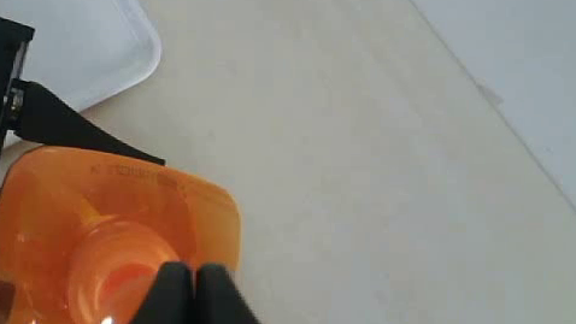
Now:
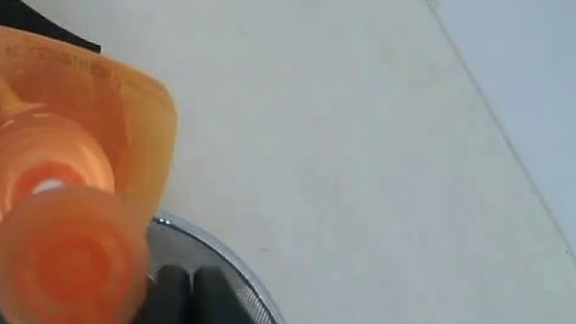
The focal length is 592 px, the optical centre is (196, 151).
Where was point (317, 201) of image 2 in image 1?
[393, 305]
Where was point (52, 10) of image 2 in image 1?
[126, 132]
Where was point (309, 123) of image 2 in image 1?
[376, 225]
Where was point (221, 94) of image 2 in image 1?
[286, 200]
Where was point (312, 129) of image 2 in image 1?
[381, 231]
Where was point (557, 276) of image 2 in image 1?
out of view
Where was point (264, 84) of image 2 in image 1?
[328, 189]
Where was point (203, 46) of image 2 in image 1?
[265, 155]
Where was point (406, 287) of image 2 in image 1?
out of view
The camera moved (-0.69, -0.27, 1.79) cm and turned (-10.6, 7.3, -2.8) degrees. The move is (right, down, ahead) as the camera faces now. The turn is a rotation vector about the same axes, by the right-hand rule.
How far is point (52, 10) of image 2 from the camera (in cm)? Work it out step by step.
Same point in image 1: (126, 132)
Lens distortion: small
With the camera's turn undone = (126, 132) rotated by (10.6, -7.3, 2.8) degrees = (49, 13)
Disparity in x = 49 - 52 = -3 px, too small to triangulate
Depth: about 38.3 cm
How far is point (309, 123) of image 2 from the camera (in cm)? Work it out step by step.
Same point in image 1: (376, 225)
Lens distortion: small
With the camera's turn undone = (376, 225) rotated by (10.6, -7.3, 2.8) degrees = (294, 121)
Disparity in x = 294 - 309 = -15 px
Pixels from centre = 294 - 196 = 98 px
Depth = (focal length * move right - pixels from centre * move ahead) / disparity = (592 * (-0.69) - 98 * 1.79) / (-15) = (-408.48 - 175.42) / (-15) = -583.9 / (-15) = 38.9 cm
